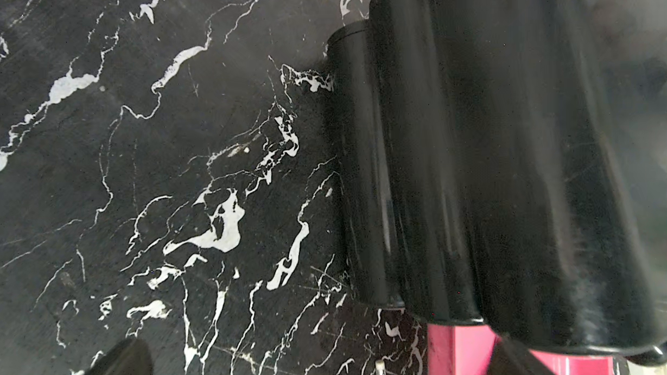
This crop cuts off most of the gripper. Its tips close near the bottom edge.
### Can you tell how far the pink tray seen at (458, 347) is from the camera?
19.8 cm

